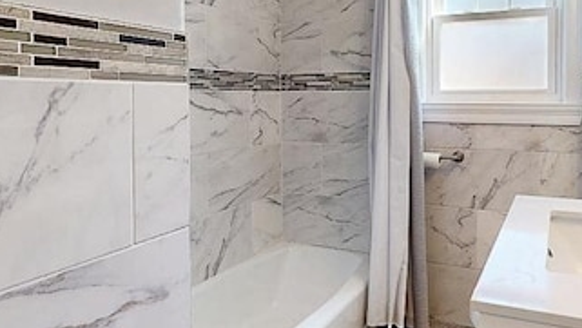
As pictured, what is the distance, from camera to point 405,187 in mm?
2046

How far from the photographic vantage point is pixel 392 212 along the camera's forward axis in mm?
2080

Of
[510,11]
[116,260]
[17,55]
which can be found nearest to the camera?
[17,55]

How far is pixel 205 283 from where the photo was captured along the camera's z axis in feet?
7.66

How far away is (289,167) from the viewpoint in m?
2.70

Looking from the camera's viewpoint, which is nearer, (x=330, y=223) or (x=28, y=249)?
(x=28, y=249)

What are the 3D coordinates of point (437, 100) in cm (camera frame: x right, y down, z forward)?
(75, -32, 220)

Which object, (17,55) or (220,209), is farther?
(220,209)

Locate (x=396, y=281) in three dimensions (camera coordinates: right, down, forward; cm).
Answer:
(49, 53, 209)

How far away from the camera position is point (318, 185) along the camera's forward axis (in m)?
2.61

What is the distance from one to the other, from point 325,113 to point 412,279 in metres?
0.98

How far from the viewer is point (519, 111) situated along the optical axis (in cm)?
195

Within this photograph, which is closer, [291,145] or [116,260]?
[116,260]

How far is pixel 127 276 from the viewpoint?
29.3 inches

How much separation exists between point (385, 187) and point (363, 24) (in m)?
0.88

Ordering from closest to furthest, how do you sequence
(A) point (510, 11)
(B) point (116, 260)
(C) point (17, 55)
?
(C) point (17, 55), (B) point (116, 260), (A) point (510, 11)

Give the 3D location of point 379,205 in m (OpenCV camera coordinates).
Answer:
(0.42, 0.19, 2.10)

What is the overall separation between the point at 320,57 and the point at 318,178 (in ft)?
2.21

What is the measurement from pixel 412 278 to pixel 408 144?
63cm

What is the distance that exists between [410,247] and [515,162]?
635 mm

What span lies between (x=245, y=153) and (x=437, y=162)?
991 mm

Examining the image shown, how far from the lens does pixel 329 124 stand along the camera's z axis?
2533mm

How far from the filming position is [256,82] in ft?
8.28
